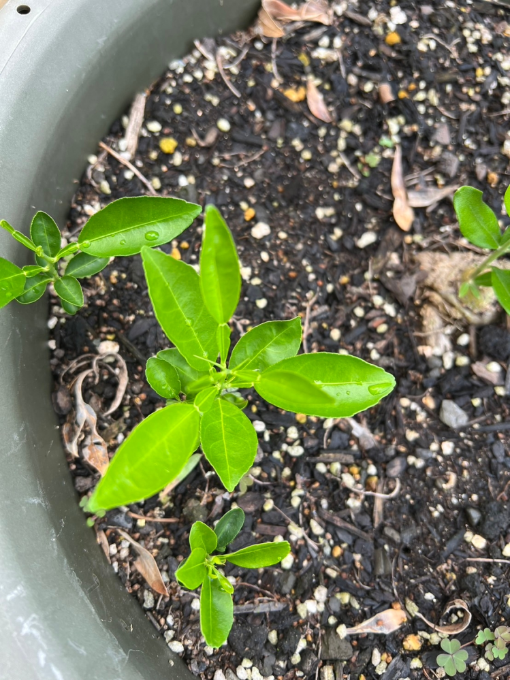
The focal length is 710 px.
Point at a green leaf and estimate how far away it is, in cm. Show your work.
Pixel: (324, 384)
Edge pixels: (256, 384), (393, 384)
Size in the image = 393 - 256 = 137 px
True size: about 4.7 cm
Depth = focal length * true size / size in the image = 710 * 4.7 / 137 = 24.4 cm
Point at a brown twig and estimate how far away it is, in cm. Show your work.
Pixel: (129, 167)
Edge pixels: (99, 141), (156, 192)
Size in the image = sqrt((156 - 99)^2 + (192 - 141)^2) = 76 px
True size: about 3.8 cm
Depth = focal length * true size / size in the image = 710 * 3.8 / 76 = 35.5 cm
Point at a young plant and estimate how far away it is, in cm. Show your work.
Pixel: (225, 377)
Edge pixels: (99, 513), (298, 317)
Size in the image = sqrt((298 - 99)^2 + (513 - 317)^2) = 279 px
True size: about 9.5 cm
Depth = focal length * true size / size in the image = 710 * 9.5 / 279 = 24.2 cm
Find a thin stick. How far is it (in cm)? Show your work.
Pixel: (135, 123)
Edge pixels: (129, 156), (141, 92)
Size in the image = sqrt((141 - 129)^2 + (156 - 92)^2) = 65 px
True size: about 3.2 cm
Depth = focal length * true size / size in the image = 710 * 3.2 / 65 = 35.0 cm
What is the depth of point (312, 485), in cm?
33.3
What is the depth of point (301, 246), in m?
0.357
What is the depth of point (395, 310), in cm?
35.6
